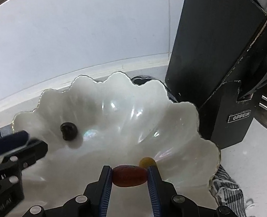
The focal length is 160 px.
1. Between the knife block located at 218,60 and the spot at pixel 24,80, what's the distance?
~32.6 cm
2. Guess how far the knife block located at 218,60 is from the lens.
~12.5 cm
3. What's the range from the camera to the reddish-brown oval fruit located at 129,176?
~11.4 cm
4. How far away from the viewer does the spot at pixel 112,147 sit?
~22.0 cm
5. Depth check: which is nearer the camera, the spot at pixel 173,126 or the spot at pixel 15,190?
The spot at pixel 15,190
6. Does the spot at pixel 203,198 or the spot at pixel 24,80 sit farther from the camera?
The spot at pixel 24,80
7. Pick the farther one: the spot at pixel 108,122 or the spot at pixel 184,128.
The spot at pixel 108,122
